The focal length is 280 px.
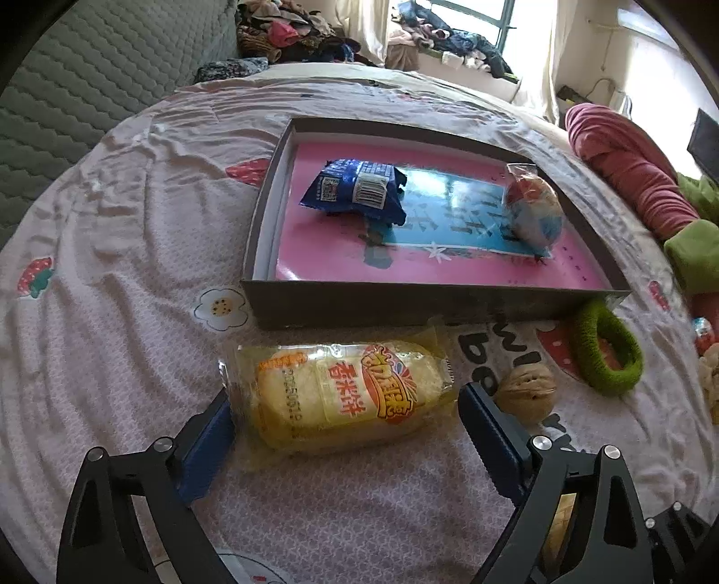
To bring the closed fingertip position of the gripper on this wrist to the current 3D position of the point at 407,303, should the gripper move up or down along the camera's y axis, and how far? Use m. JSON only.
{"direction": "up", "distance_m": 0.037}

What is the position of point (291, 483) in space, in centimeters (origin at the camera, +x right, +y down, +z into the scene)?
(-2.5, 7.0, 9.3)

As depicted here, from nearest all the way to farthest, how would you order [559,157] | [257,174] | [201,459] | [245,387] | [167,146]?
[201,459] → [245,387] → [257,174] → [167,146] → [559,157]

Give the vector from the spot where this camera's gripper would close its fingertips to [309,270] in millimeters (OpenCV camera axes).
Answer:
(-26, -56, 28)

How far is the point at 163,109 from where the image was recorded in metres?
0.349

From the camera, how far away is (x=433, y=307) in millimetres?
137

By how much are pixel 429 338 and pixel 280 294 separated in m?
0.073

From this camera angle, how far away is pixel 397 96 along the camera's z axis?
457 millimetres

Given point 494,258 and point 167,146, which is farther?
point 167,146

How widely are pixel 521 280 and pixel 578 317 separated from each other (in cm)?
5.2

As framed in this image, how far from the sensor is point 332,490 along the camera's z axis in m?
0.093

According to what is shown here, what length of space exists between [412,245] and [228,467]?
0.550ft

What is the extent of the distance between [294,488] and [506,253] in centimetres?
20.9

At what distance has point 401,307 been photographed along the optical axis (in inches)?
5.29

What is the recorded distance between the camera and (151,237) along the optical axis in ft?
0.530

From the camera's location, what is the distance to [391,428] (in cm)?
10.1

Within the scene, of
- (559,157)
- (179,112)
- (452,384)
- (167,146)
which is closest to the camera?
(452,384)

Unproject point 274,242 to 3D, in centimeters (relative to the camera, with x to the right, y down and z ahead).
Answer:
(-4.9, -4.0, 16.1)

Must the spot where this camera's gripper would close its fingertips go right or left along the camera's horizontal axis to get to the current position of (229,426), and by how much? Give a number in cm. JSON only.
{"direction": "left", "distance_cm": 4.8}

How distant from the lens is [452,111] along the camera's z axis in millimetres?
442

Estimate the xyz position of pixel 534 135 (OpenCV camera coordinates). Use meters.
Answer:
(0.456, -0.440, 0.495)

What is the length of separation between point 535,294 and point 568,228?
0.588 ft

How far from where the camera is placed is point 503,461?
6.7 cm

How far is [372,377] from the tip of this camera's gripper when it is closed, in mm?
27

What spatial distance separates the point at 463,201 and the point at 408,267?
0.373 feet

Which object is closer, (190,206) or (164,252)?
(164,252)

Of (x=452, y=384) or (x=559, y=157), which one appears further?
(x=559, y=157)
